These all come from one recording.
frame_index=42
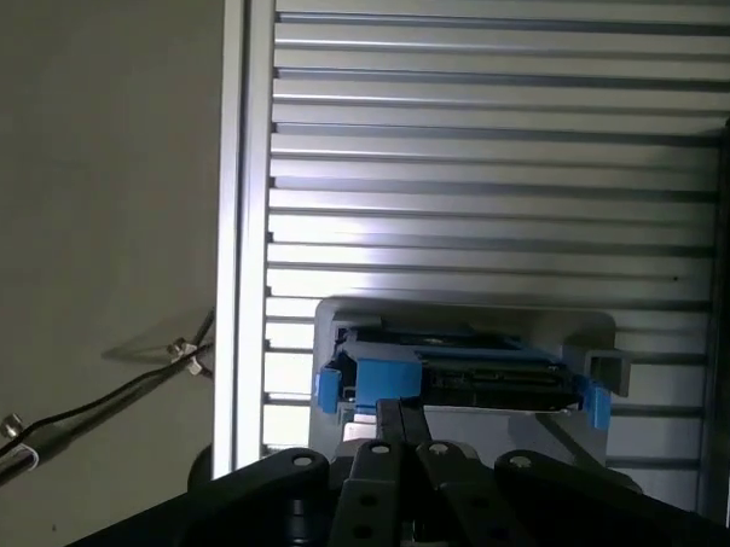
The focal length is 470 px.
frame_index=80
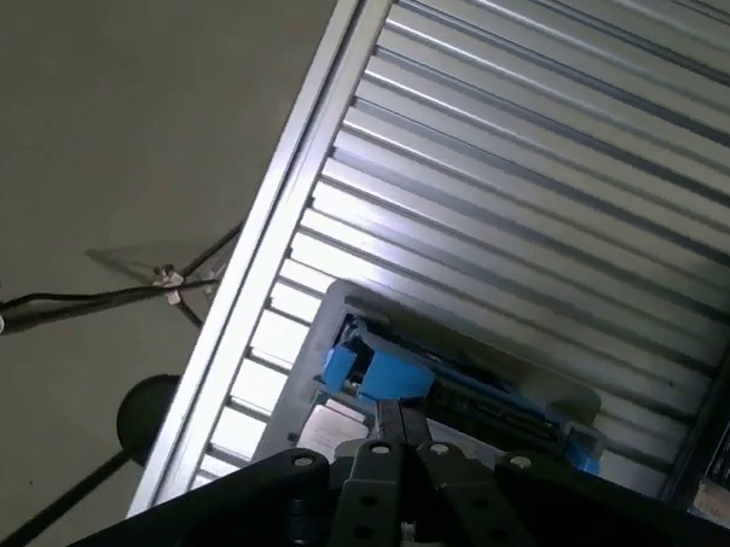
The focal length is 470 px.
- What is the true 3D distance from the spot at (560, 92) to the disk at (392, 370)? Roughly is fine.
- 10 inches
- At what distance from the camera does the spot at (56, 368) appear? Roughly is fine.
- 47 inches
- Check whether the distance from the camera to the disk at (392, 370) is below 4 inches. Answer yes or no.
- no
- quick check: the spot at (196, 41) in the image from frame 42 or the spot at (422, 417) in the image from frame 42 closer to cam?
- the spot at (422, 417) in the image from frame 42
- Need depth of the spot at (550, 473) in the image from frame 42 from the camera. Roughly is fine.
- 4 inches
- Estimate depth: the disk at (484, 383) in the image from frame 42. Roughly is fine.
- 8 inches
